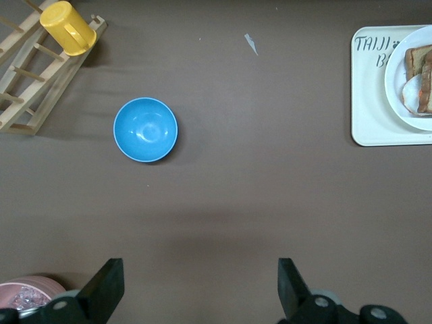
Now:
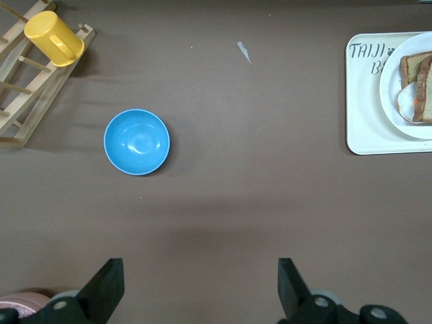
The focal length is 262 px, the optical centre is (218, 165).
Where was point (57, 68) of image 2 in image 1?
[69, 57]
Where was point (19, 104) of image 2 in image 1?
[33, 92]
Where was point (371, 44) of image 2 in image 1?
[376, 37]
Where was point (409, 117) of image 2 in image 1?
[414, 109]
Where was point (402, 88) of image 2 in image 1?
[407, 80]
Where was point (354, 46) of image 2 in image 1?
[360, 39]
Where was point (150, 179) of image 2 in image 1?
[157, 167]
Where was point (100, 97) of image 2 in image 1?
[110, 87]
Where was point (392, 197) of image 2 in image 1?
[396, 189]
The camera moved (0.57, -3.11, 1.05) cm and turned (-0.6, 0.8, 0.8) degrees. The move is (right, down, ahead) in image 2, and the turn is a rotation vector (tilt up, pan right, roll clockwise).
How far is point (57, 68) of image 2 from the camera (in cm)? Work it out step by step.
In image 1: (69, 57)
Lens distortion: small
Without the rotation = (69, 57) rotated by (0.6, -0.8, -0.8) degrees = (62, 55)
Disparity in y = 55 − 68 = -13 px
Pixels from centre = 55 − 165 = -110 px
Depth = (focal length × move down − pixels from centre × move ahead) ÷ disparity = (262 × (-3.11) − (-110) × 1.05) ÷ (-13) = (-814.82 − (-115.5)) ÷ (-13) = -699.32 ÷ (-13) = 53.8 cm
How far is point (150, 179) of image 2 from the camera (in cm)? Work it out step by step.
In image 1: (157, 167)
Lens distortion: small
Without the rotation = (157, 167) rotated by (0.6, -0.8, -0.8) degrees = (153, 165)
Disparity in y = 165 − 179 = -14 px
Pixels from centre = 165 − 165 = 0 px
Depth = (focal length × move down − pixels from centre × move ahead) ÷ disparity = (262 × (-3.11) − 0 × 1.05) ÷ (-14) = (-814.82 − 0) ÷ (-14) = -814.82 ÷ (-14) = 58.2 cm
